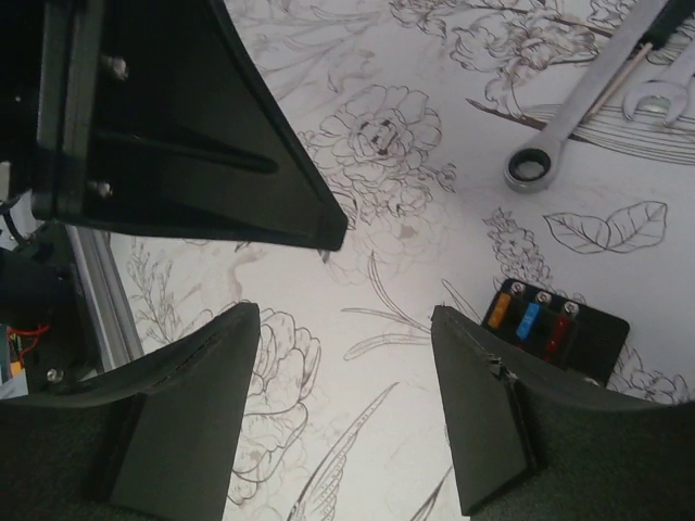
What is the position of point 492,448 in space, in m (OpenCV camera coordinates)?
(0.031, 0.041, 0.093)

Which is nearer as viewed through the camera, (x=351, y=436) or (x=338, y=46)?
(x=351, y=436)

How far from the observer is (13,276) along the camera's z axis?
0.36 m

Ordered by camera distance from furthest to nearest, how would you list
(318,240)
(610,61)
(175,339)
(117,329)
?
(117,329) → (175,339) → (610,61) → (318,240)

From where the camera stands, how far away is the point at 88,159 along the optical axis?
9.8cm

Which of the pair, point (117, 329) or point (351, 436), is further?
point (117, 329)

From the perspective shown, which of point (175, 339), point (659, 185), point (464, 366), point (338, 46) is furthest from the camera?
point (338, 46)

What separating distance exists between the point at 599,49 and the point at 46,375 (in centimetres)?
51.4

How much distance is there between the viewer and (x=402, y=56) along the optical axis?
0.38 metres

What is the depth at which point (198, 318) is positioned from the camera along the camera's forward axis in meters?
0.34

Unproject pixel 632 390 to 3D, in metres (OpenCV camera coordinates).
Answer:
(0.147, 0.066, 0.220)

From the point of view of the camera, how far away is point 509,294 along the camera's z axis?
0.836 feet

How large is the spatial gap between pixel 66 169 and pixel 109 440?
0.07 meters

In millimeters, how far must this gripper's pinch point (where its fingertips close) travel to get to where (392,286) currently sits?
148

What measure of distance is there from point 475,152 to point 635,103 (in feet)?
0.34

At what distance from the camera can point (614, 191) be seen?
10.35 inches

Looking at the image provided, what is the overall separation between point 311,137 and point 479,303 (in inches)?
8.29

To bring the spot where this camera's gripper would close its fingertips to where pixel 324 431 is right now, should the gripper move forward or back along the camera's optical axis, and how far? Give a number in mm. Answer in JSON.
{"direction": "forward", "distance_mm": 122}

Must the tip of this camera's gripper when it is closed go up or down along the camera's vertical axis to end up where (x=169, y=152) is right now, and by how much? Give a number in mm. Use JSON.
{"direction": "up", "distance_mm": 47}

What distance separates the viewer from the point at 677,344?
0.22m

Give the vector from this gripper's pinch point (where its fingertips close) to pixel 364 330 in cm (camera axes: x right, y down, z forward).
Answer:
(1.5, 2.8, 13.9)

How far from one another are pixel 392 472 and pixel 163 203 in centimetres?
20.5

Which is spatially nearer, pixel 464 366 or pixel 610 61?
pixel 464 366

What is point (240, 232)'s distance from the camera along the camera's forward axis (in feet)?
0.43

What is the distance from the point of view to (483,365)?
9.8 centimetres

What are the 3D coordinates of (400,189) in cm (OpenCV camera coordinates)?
(3.7, -5.5, 32.2)

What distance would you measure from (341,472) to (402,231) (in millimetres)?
163
